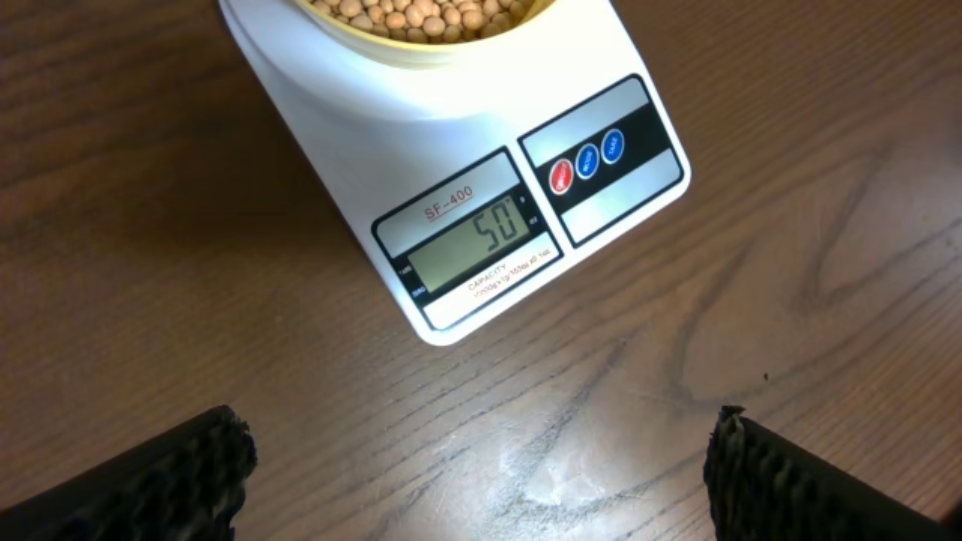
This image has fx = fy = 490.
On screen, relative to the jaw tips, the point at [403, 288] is higher.
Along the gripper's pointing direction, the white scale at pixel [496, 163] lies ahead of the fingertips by 13.7 cm.
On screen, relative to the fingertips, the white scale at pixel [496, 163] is higher.
